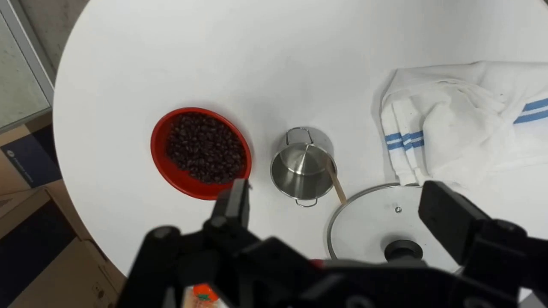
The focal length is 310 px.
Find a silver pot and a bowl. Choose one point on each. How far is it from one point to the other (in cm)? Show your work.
Silver pot: at (299, 171), depth ≈ 52.0 cm
Bowl: at (202, 191), depth ≈ 53.7 cm
Difference across the image ≈ 16.8 cm
Depth difference = 53.7 - 52.0 = 1.7 cm
Total distance = √(difference across the image² + depth difference²) = √(16.8² + 1.7²) = 16.9 cm
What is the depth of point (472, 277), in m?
0.085
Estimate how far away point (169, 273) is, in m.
0.087
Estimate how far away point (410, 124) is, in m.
0.445
